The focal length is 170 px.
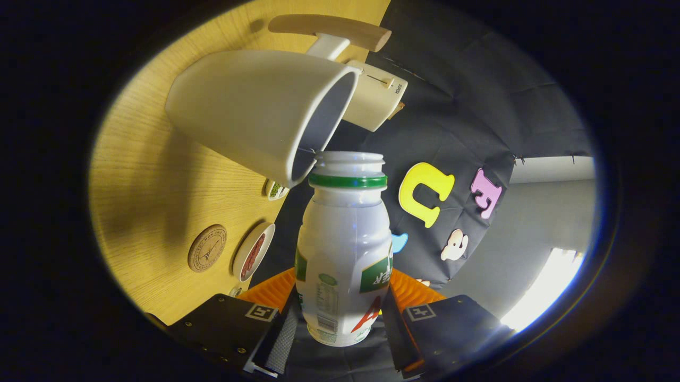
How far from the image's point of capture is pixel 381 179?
80 mm

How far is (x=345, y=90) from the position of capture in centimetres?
10.7

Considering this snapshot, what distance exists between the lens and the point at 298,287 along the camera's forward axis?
93 millimetres

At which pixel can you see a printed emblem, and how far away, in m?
(207, 248), 0.186 m

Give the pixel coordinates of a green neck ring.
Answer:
[348, 182]

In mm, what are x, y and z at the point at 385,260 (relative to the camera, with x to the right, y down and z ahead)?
(22, 38, 85)

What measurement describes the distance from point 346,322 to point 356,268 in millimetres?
55

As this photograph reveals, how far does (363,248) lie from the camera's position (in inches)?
3.01

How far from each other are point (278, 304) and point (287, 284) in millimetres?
25

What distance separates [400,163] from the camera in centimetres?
82.7

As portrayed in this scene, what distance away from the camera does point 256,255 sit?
0.419 m

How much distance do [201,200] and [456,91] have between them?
1.518 m

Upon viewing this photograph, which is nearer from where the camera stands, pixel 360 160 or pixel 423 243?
pixel 360 160

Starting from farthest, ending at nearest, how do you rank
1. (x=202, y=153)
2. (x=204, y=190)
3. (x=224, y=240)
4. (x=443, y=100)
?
(x=443, y=100)
(x=224, y=240)
(x=204, y=190)
(x=202, y=153)

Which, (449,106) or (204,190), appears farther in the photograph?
(449,106)

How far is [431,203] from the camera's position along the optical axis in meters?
0.881

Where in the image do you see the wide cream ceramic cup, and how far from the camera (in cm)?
(260,114), 5.8 cm

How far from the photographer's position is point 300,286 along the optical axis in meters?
0.091

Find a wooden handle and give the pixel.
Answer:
(333,27)

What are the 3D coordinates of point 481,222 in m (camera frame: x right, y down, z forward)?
(1.009, 0.208, 0.975)

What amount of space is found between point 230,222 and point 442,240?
1061mm

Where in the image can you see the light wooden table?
(149, 175)
